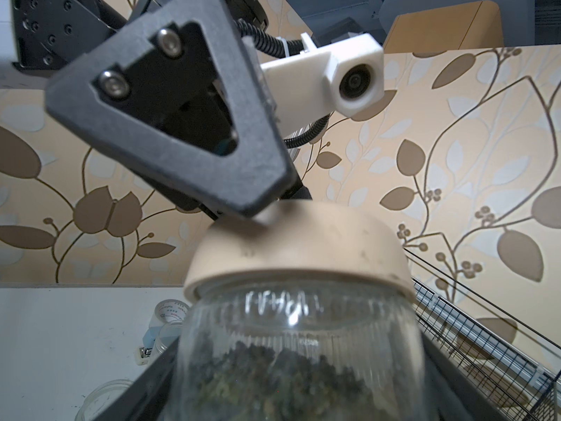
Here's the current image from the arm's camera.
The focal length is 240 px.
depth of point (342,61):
13.8 centimetres
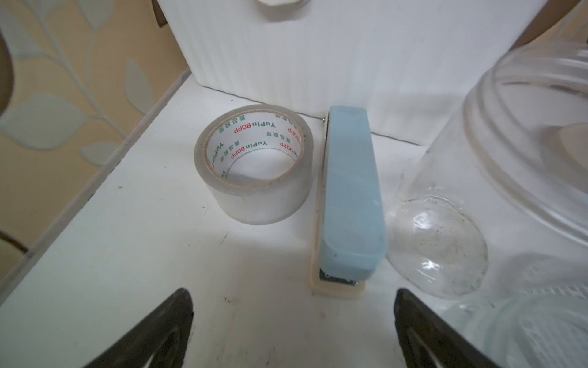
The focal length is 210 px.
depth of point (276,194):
14.9 centimetres
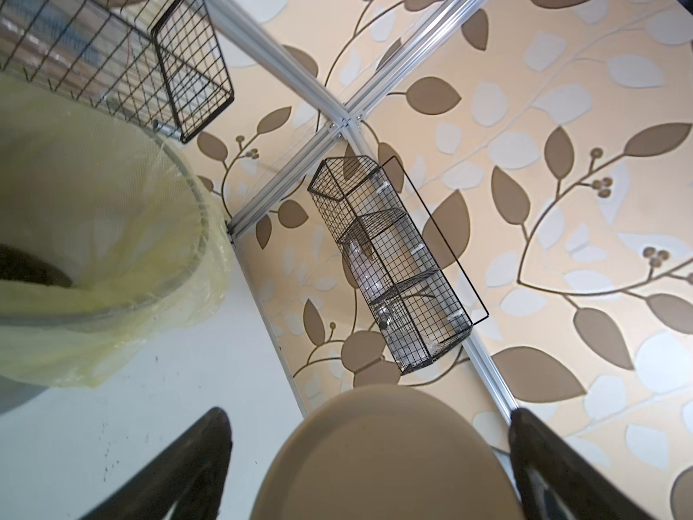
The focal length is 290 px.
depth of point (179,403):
50.0 centimetres
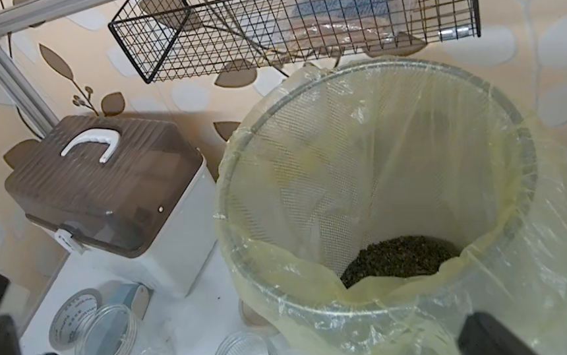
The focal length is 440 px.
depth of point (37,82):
85.1 centimetres
